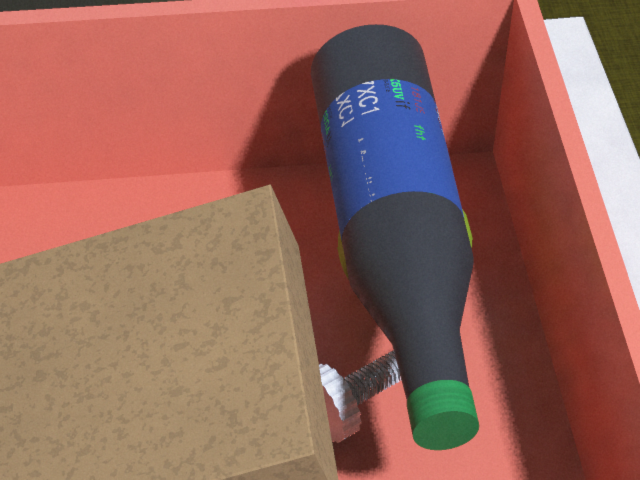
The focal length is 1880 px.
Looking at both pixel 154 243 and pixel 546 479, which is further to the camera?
pixel 546 479

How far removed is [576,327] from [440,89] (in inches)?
7.27

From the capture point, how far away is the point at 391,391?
3.158 feet

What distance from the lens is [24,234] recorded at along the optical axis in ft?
3.376

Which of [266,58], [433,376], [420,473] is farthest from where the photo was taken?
[266,58]

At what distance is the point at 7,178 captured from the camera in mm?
1050

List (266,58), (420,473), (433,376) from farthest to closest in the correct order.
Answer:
(266,58) → (420,473) → (433,376)

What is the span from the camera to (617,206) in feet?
3.488

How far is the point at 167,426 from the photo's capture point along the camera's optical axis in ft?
2.595

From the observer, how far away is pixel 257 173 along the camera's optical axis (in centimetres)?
106.7

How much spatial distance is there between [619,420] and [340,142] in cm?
19.2

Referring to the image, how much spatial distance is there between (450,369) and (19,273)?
20.4cm

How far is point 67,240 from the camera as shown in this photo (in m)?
1.027

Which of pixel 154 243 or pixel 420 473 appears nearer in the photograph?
pixel 154 243

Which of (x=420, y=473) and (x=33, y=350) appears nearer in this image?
(x=33, y=350)

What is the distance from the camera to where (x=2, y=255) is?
3.339 feet

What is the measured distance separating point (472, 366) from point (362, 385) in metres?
0.073

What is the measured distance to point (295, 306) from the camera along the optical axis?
82.9 centimetres

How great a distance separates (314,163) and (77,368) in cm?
28.8

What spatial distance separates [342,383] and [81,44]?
0.754ft

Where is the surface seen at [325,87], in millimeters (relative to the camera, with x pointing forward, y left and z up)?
(949, -3, 77)

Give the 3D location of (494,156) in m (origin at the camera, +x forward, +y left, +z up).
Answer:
(1.083, -0.100, 0.048)

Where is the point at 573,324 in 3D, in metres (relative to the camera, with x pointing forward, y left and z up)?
(0.929, -0.125, -0.042)
